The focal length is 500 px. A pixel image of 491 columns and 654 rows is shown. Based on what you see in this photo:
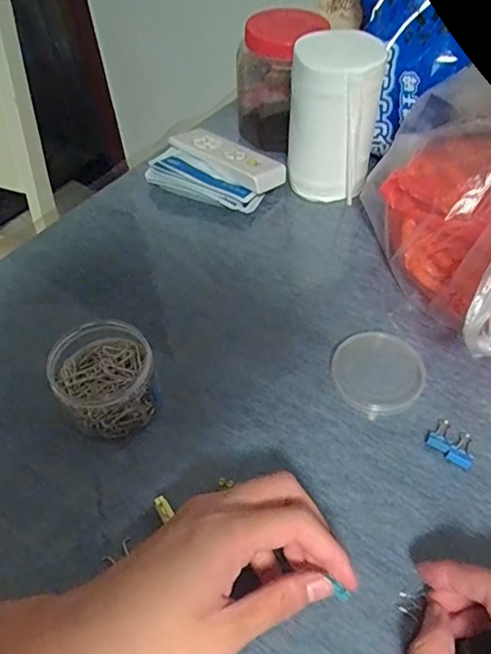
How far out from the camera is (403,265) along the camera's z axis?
42.5 centimetres

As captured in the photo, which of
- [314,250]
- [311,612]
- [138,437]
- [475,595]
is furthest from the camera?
[314,250]

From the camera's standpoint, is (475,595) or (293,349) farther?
(293,349)

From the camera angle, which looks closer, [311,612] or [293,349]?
[311,612]

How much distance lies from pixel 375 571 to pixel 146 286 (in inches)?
11.41

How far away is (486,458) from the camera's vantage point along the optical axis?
0.341 meters

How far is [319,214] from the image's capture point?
51.7 centimetres

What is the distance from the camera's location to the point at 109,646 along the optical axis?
0.235 m

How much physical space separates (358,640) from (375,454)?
4.46 inches

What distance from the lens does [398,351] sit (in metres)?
0.391

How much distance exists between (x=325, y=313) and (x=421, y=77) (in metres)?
0.264

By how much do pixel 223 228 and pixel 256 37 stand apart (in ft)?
0.648

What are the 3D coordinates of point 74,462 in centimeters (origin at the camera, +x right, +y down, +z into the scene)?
(-11.8, 9.3, 34.8)

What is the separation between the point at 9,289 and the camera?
448 mm

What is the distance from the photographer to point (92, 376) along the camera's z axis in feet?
1.176

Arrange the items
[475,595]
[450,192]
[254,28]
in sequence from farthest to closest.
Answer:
1. [254,28]
2. [450,192]
3. [475,595]

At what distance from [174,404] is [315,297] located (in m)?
0.155

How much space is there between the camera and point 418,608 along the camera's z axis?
28.4cm

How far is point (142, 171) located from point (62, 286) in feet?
0.553

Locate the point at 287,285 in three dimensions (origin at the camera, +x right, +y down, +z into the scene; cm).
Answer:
(3.8, -3.7, 45.2)

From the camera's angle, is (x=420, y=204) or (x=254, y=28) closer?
(x=420, y=204)

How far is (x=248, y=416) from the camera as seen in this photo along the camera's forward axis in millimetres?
366

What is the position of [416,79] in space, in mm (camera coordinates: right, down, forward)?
(168, -244, 495)
